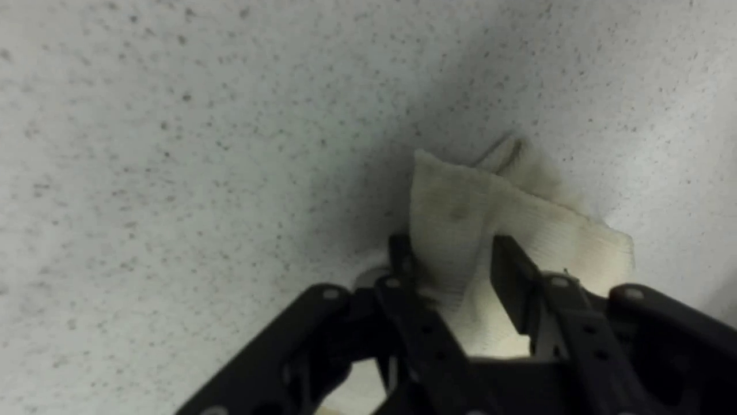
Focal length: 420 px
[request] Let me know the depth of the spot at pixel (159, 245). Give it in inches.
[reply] It's about 5.0in away.
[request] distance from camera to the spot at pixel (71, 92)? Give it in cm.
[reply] I'd estimate 10.1cm.
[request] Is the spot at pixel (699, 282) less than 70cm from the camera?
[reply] Yes.
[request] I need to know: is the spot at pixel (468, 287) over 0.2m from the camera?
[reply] No.
